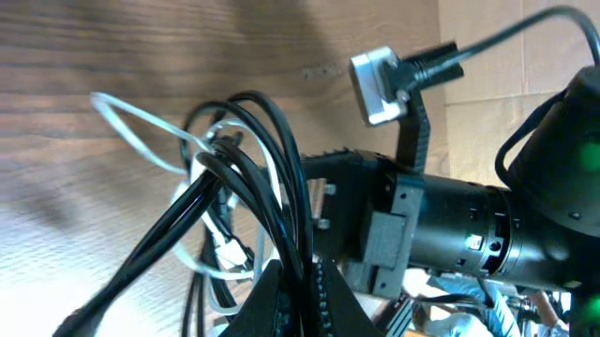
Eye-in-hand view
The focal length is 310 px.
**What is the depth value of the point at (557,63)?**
0.629 m.

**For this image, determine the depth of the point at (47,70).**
0.195 m.

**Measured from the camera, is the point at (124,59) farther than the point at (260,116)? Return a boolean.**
False

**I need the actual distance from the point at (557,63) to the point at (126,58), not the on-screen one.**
0.790 m.

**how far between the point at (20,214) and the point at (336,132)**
0.342 m.

